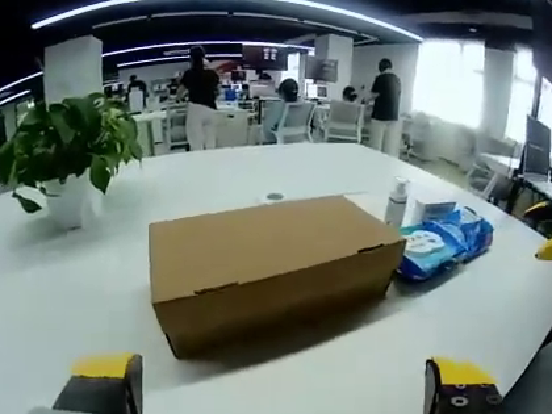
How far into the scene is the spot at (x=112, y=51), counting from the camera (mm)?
Somewhere near 4736 mm.

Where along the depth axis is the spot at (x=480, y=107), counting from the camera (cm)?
The camera is 348.9 cm from the spot at (x=480, y=107).

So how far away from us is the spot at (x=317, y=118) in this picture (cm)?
Its depth is about 339.3 cm.

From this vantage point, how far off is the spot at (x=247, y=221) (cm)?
I'd estimate 35.4 cm.

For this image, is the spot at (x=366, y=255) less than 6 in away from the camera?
No.

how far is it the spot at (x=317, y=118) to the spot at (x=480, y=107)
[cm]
About 292.5 cm, straight-line.

